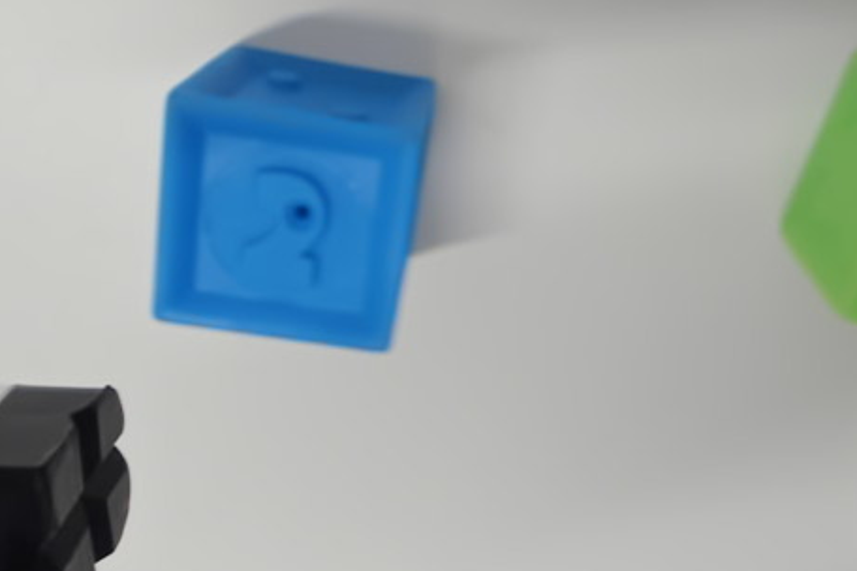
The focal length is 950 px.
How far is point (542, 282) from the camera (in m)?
0.270
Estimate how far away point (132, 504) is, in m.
0.292
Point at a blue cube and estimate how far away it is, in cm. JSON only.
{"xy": [292, 173], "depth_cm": 20.6}
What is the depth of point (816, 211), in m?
0.243
